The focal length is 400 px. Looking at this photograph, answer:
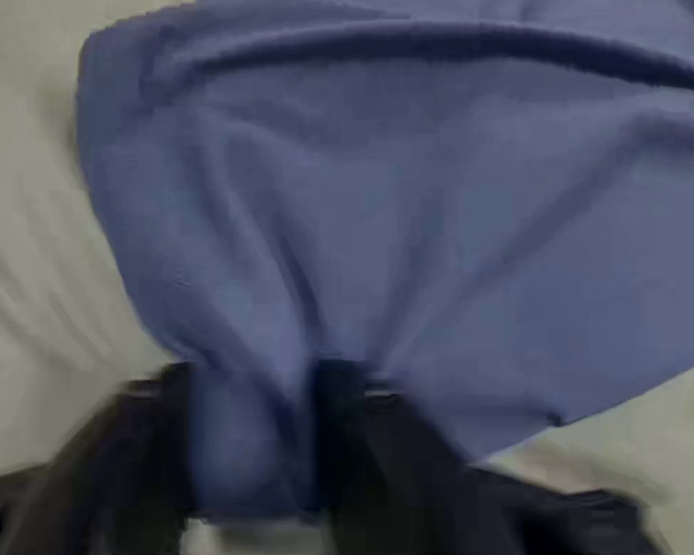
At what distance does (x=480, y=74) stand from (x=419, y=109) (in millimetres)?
37

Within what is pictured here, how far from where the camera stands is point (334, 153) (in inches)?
5.71

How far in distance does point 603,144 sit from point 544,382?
0.118 m

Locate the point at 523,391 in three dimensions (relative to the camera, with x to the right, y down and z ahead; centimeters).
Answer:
(7.6, 5.0, 16.2)

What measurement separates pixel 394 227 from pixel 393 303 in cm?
2.8

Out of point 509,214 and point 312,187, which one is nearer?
point 312,187

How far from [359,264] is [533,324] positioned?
83 millimetres

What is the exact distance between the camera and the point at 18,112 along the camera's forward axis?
11.1 cm

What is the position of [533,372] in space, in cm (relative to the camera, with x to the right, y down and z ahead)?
(8.0, 4.3, 16.3)

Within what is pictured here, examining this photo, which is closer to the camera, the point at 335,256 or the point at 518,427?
the point at 335,256

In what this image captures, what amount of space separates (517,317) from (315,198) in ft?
0.323

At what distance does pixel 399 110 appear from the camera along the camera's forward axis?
5.93 inches

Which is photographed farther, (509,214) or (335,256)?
(509,214)

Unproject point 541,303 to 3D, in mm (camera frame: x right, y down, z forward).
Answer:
(85, 14, 168)

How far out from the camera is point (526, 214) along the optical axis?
6.67 inches

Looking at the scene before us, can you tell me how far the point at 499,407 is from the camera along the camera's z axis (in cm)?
16.1

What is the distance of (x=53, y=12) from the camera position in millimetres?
120

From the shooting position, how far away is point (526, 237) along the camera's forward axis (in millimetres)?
169

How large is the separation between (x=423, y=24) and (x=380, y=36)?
21 millimetres

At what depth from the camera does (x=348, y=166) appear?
147mm

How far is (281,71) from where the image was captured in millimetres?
135
